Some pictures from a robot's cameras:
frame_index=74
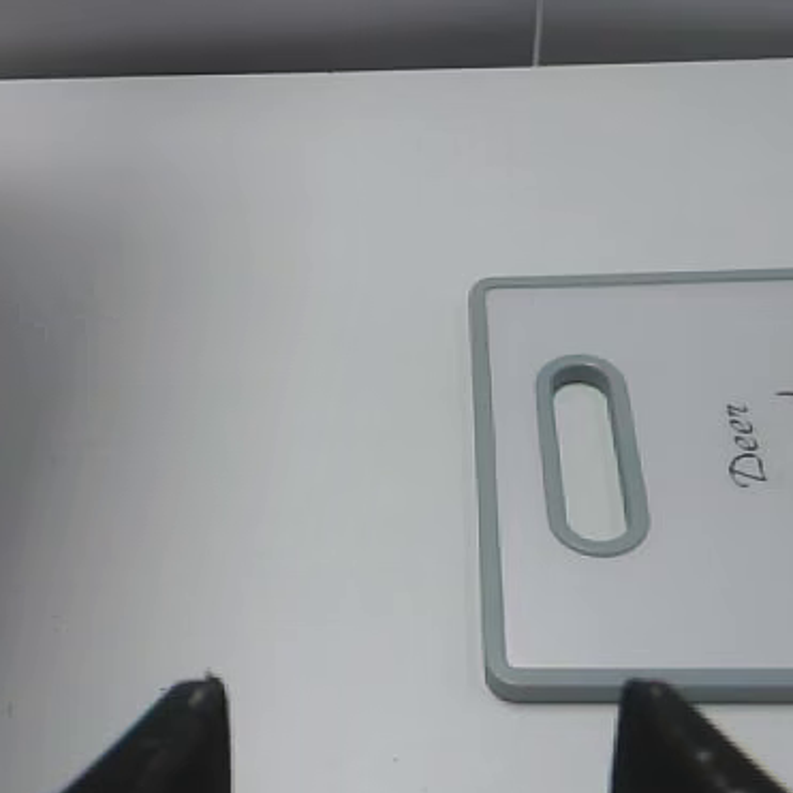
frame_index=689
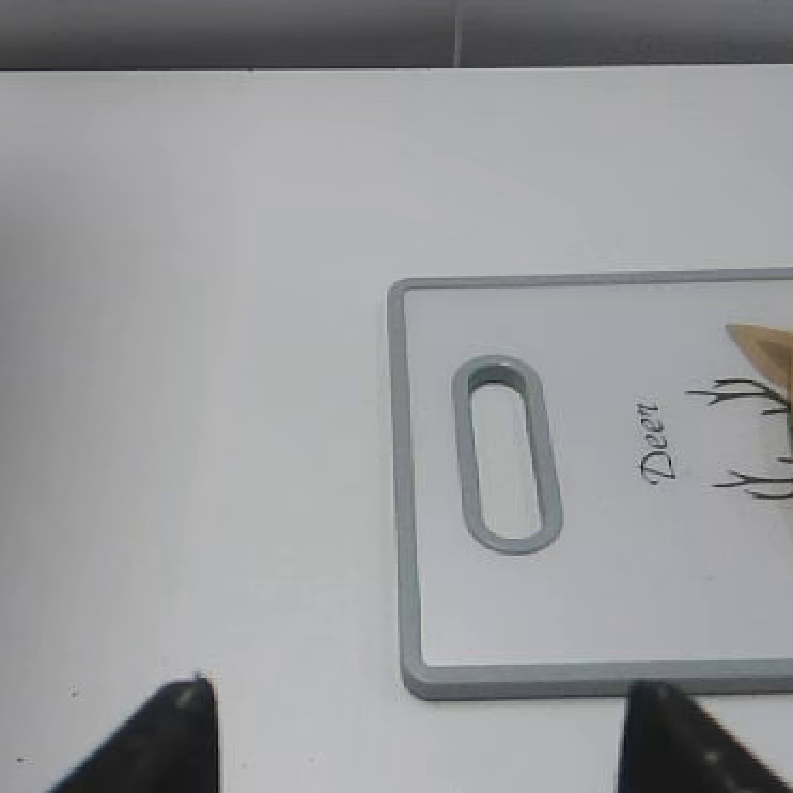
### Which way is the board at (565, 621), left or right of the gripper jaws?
right

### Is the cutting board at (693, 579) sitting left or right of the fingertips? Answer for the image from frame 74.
Right, that's it.

